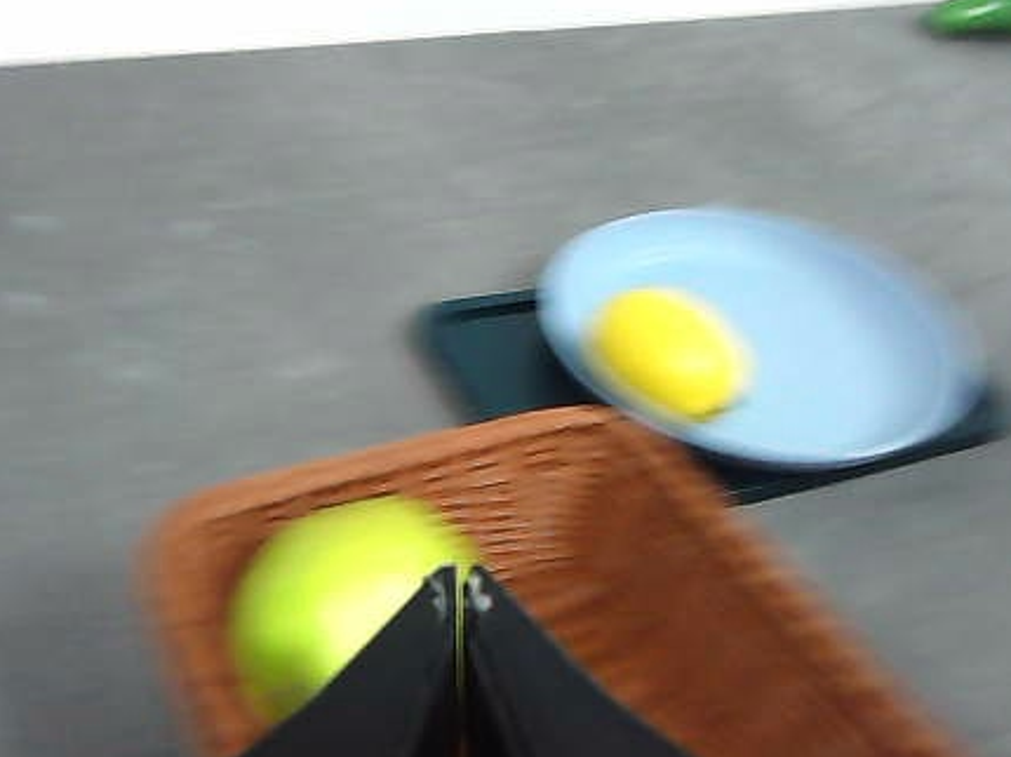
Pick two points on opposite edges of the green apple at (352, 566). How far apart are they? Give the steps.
Real span ~ 8.0 cm
Edge pixels: (235, 662), (427, 506)
Span in pixels = sqrt((427 - 235)**2 + (662 - 506)**2) = 247 px
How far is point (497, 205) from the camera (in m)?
0.663
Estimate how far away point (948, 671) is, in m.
0.420
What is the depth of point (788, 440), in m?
0.510
